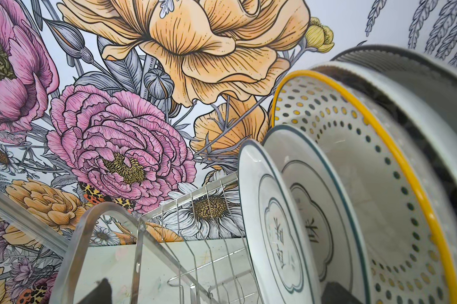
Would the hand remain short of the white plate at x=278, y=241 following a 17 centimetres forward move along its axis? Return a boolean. False
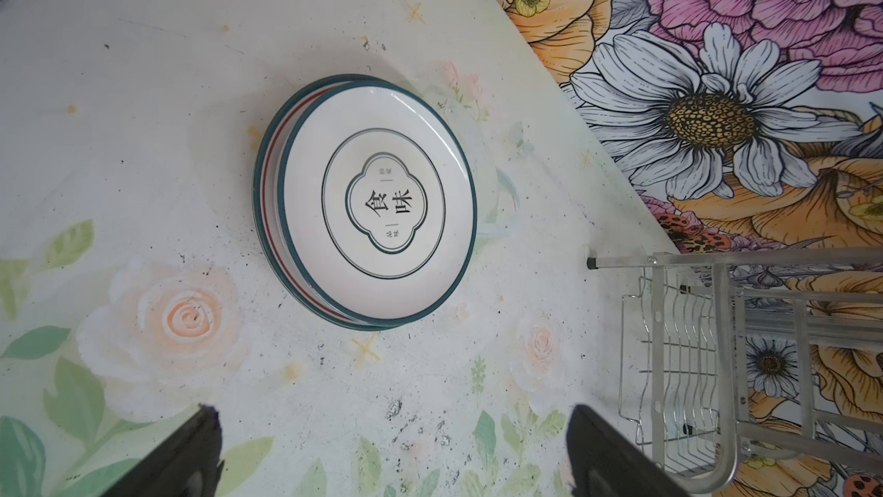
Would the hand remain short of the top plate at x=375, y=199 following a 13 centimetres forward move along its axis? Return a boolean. True
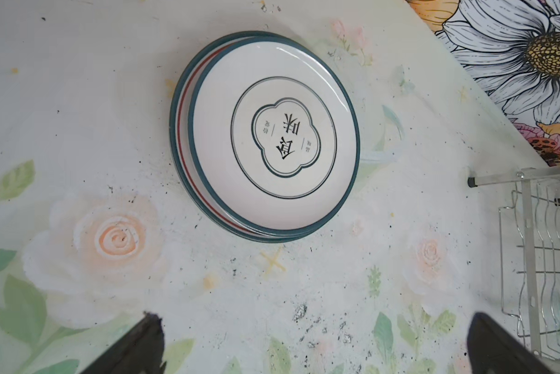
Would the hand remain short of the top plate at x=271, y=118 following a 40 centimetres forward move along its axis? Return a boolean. False
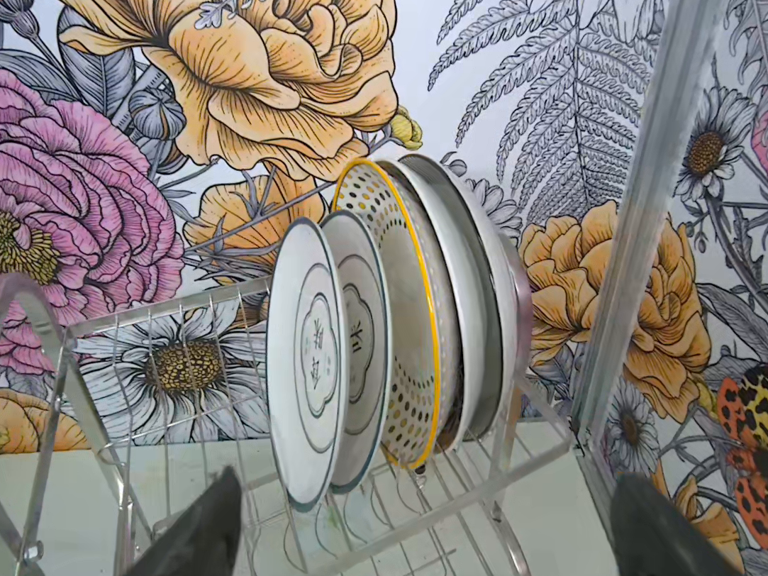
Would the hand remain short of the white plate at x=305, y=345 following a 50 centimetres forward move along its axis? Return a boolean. False
